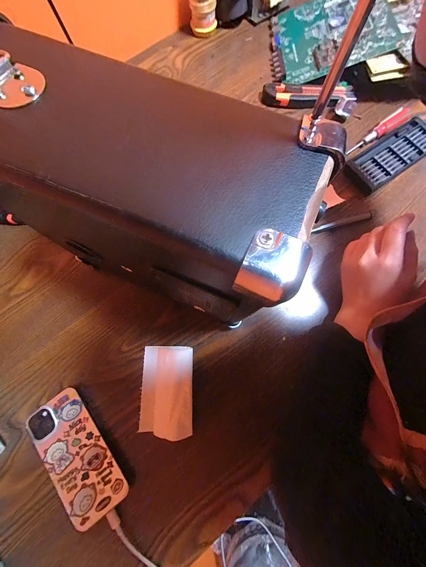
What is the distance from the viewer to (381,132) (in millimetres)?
342

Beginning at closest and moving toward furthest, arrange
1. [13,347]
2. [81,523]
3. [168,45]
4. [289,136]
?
[289,136] < [81,523] < [13,347] < [168,45]

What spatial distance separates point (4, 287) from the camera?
0.302 m

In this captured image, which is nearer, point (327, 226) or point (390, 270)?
point (390, 270)

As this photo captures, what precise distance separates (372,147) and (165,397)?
0.495 metres

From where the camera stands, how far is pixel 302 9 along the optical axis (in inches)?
15.94

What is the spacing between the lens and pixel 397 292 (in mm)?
219

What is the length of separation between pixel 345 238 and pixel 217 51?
448 millimetres

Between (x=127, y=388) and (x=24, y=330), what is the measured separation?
6.65 inches

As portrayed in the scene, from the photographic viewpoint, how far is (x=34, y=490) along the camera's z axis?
231mm

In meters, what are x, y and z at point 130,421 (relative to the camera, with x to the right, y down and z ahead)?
(-0.101, 0.169, 0.253)

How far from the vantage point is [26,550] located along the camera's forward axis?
21.5cm

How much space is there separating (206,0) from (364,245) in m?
0.527

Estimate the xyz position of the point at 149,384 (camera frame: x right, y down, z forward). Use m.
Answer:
(-0.082, 0.131, 0.267)

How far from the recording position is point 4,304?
0.297 metres

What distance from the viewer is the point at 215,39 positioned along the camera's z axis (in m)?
0.416

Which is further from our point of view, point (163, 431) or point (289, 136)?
point (163, 431)

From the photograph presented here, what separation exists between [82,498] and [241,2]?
2.663 ft

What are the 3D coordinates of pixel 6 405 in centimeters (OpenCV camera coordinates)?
(-26.1, 15.4, 26.1)

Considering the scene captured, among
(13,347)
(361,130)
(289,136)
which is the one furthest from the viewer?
(361,130)

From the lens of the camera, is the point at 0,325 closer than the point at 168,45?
Yes

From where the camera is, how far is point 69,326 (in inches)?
11.33

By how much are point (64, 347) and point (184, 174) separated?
28.3cm
